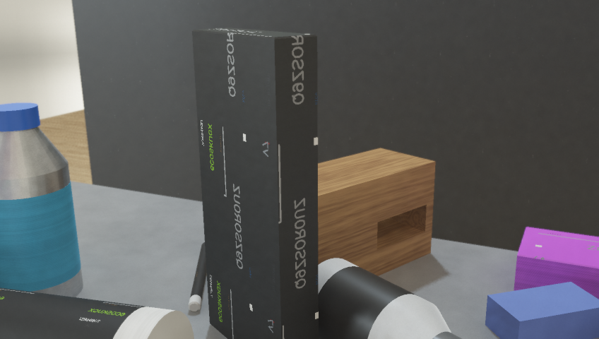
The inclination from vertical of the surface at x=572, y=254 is 90°.
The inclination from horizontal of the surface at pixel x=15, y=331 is 30°.
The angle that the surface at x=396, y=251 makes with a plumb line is 0°.
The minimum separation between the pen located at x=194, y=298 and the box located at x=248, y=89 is 2 centimeters.
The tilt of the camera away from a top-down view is 74°.
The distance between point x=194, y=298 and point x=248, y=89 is 17 centimeters.
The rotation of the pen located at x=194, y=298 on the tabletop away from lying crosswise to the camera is 86°.
